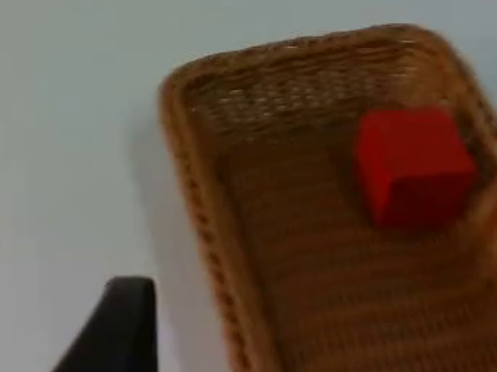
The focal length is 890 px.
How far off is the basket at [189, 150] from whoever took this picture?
20.4 in
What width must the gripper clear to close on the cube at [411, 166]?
2.7 in
